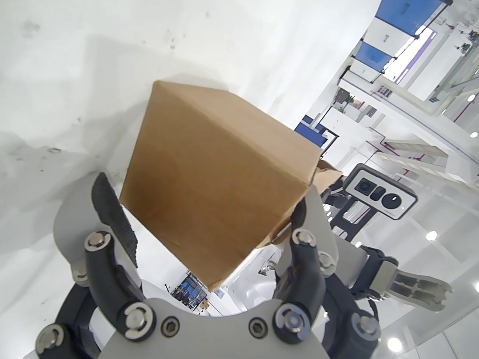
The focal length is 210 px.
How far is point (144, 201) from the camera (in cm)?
11.7
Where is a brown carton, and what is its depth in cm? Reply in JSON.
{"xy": [215, 178], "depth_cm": 9.5}
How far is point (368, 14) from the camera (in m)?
0.38
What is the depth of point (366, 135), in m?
6.35
